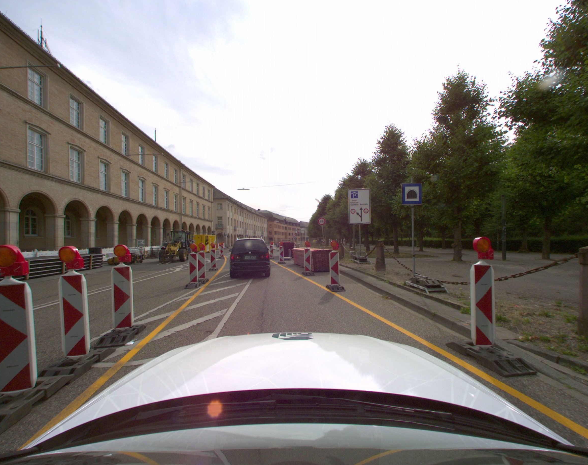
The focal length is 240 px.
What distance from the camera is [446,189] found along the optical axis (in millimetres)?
13656

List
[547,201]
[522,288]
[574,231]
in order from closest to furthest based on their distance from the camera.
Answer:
[522,288]
[547,201]
[574,231]

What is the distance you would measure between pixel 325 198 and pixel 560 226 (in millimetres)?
37005

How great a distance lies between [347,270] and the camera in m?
11.2

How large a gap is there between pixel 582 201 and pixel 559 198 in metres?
8.13

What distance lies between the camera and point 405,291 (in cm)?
651

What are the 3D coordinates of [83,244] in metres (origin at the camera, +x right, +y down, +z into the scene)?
(-20.09, 1.15, 22.80)

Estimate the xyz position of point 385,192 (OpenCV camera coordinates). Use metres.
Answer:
(7.67, -3.28, 20.89)

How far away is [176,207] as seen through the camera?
37.4m

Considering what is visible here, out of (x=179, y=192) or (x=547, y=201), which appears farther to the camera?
(x=179, y=192)

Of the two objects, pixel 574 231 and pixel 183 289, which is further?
pixel 574 231

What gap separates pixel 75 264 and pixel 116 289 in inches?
532

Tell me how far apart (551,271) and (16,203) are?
26857mm

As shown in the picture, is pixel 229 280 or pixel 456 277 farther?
pixel 229 280

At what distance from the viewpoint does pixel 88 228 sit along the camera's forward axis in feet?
64.2

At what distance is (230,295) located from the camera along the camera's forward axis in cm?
702

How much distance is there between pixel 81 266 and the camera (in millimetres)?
14069

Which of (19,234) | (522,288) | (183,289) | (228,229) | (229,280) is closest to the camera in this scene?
(522,288)

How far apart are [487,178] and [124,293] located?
16.8m

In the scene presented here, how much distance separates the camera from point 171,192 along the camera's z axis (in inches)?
1392

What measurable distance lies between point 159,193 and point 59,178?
15.1 meters

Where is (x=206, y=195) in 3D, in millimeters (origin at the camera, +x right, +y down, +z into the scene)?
(-18245, -7426, 50765)

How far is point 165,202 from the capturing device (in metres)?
34.1
